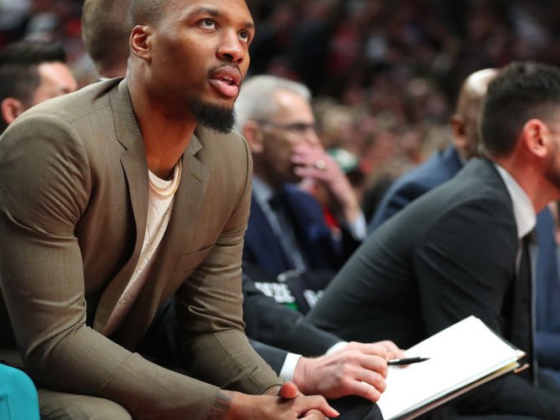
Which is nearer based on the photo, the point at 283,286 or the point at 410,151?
the point at 283,286

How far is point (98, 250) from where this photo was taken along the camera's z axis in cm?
214

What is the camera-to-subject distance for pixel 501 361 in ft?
7.98

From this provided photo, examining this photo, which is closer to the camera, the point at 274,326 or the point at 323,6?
the point at 274,326

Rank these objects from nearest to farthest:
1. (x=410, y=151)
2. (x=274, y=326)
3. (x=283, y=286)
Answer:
(x=274, y=326) < (x=283, y=286) < (x=410, y=151)

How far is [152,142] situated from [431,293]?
1.09 m

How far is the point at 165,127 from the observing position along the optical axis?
2232 millimetres

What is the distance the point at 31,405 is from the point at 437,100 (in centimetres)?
942

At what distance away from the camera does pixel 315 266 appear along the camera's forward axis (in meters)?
4.35

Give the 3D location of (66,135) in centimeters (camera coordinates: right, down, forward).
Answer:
(-39, -14, 205)

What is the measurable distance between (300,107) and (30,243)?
8.49 feet

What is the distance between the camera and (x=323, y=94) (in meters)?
11.6

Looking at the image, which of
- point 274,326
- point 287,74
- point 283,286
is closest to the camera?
point 274,326

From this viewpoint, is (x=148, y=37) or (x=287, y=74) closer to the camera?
(x=148, y=37)

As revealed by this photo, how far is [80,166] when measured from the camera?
80.4 inches

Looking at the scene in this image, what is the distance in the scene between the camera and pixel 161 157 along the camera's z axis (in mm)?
2245

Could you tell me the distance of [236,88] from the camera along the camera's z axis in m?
2.24

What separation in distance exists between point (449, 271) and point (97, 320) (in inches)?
45.6

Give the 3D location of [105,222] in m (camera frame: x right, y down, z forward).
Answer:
(-0.33, 0.02, 2.12)

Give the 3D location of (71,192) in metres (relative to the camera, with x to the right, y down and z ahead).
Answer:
(-0.38, -0.03, 2.03)

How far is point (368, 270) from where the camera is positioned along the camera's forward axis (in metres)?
3.16

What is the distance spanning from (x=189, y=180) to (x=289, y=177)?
2.15 metres

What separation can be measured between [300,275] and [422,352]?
116 centimetres
